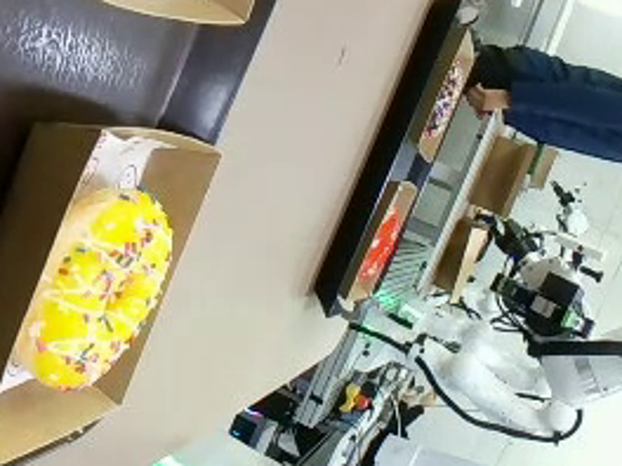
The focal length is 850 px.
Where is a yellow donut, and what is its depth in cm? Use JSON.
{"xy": [114, 243], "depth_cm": 35.5}
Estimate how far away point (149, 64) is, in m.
0.387
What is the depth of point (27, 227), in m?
0.305
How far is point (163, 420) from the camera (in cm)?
65.0
